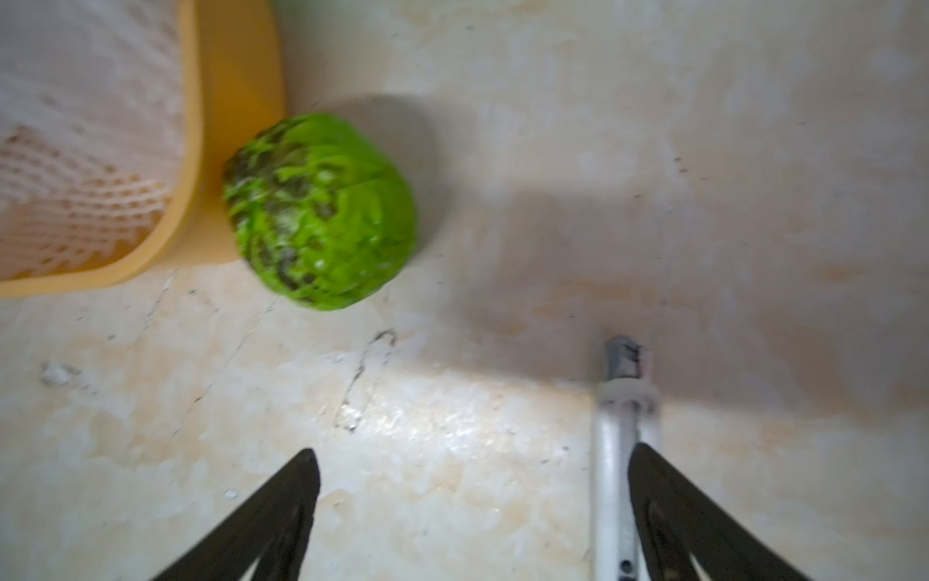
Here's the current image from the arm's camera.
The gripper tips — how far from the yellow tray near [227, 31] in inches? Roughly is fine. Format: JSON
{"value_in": 7}
